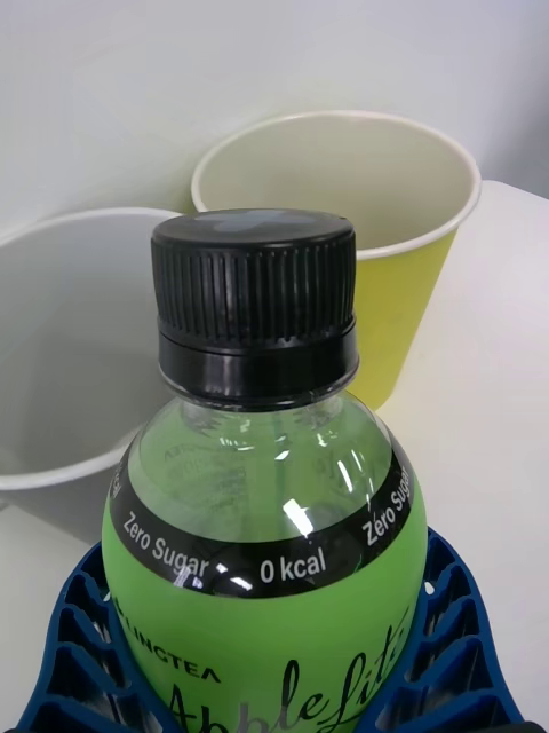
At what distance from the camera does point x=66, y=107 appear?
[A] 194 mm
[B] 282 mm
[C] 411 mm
B
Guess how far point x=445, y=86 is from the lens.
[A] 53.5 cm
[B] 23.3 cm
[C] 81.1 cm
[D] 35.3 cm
A
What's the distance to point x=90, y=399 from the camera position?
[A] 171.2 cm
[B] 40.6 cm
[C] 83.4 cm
B
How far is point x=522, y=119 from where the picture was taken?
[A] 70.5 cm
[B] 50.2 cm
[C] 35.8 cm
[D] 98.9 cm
A
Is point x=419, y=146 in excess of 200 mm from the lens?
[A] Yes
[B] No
A
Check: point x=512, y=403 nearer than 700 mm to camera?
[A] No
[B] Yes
B
